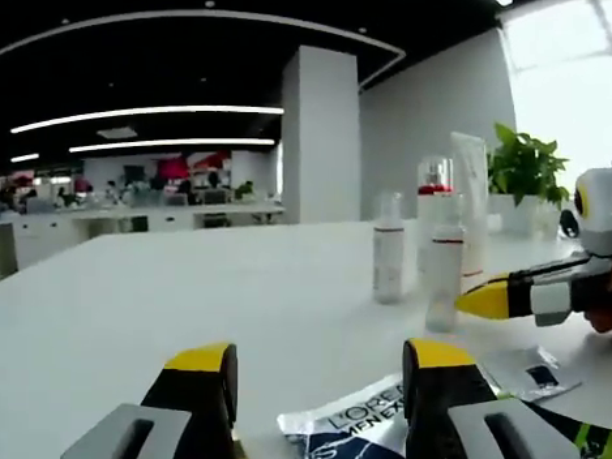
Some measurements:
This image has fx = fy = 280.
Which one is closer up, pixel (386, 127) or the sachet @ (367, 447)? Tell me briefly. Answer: The sachet @ (367, 447), I think.
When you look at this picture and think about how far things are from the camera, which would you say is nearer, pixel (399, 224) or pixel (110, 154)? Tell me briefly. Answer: Looks like pixel (399, 224).
